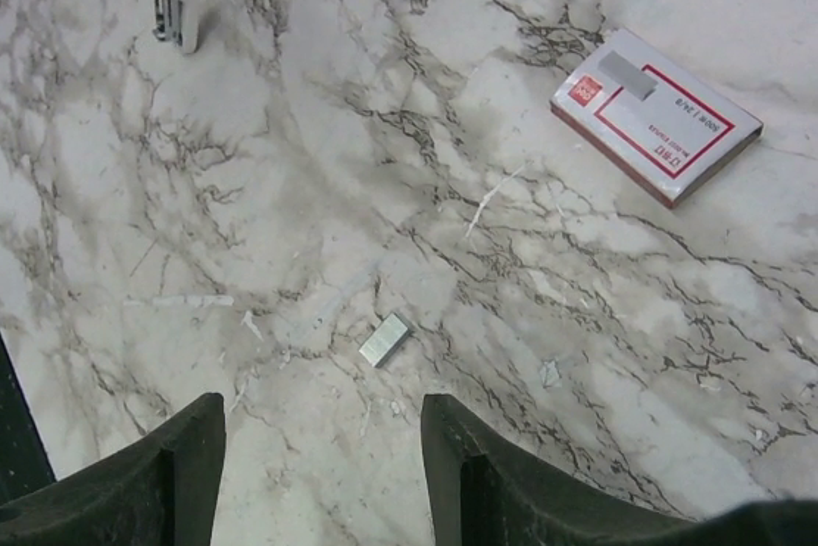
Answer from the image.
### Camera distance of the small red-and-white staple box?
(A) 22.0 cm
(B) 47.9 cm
(A)

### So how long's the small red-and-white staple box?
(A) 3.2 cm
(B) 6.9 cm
(B)

